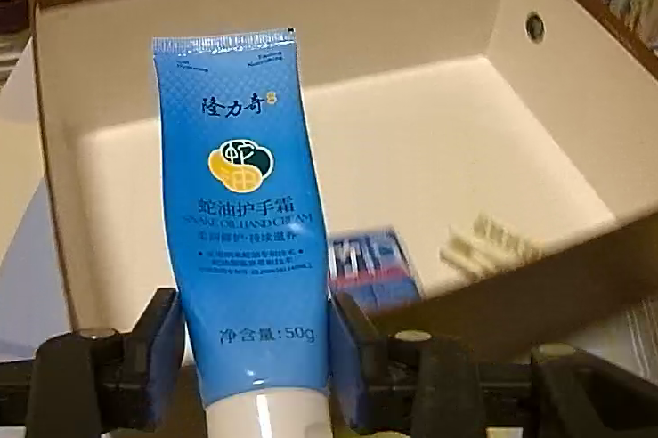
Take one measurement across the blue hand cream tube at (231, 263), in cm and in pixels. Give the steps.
Physical size ≈ 3.6 cm
Opposite edges: (173, 268), (326, 255)
Size in pixels = sqrt((326 - 173)^2 + (268 - 255)^2) = 154 px
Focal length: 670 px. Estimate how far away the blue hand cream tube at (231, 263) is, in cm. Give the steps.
Depth = focal length * physical size / size in pixels = 670 * 3.6 / 154 = 15.7 cm
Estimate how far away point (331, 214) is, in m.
0.407
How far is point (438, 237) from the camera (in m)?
0.395
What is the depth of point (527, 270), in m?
0.243
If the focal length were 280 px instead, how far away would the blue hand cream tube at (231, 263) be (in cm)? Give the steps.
Depth = focal length * physical size / size in pixels = 280 * 3.6 / 154 = 6.5 cm
